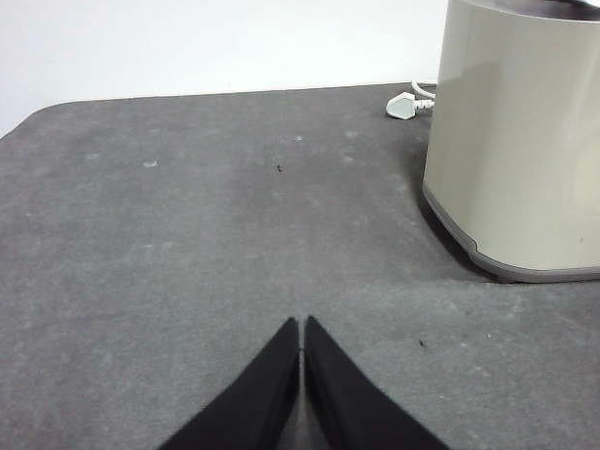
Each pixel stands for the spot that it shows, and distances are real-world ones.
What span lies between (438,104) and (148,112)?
45.2 cm

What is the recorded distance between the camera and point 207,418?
0.08m

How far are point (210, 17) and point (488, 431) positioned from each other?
24.88 inches

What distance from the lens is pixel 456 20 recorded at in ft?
0.95

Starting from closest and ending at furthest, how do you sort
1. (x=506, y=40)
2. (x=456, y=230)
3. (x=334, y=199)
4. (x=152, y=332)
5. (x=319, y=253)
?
1. (x=506, y=40)
2. (x=152, y=332)
3. (x=456, y=230)
4. (x=319, y=253)
5. (x=334, y=199)

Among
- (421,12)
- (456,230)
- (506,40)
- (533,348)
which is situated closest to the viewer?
(506,40)

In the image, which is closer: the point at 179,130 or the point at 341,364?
the point at 341,364

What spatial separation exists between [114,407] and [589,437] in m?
0.24

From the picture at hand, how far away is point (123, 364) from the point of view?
0.866 ft

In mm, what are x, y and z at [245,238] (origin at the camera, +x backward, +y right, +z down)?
(-370, -46, 11)

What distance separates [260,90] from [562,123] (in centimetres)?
54.6

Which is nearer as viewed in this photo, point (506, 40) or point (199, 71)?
point (506, 40)

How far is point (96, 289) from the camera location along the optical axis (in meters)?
0.32

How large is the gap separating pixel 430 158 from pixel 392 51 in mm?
414

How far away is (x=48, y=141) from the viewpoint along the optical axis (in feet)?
1.84

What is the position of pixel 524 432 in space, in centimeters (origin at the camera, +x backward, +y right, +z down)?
(-22.1, 11.1, 10.3)

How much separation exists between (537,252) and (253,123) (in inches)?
15.97

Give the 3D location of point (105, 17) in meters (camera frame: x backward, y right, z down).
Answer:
(-0.634, -0.277, -0.296)

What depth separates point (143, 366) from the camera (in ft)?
0.86

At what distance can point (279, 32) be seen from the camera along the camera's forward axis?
67.3cm

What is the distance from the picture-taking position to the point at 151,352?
27.1cm

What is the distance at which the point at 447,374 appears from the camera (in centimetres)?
25.1
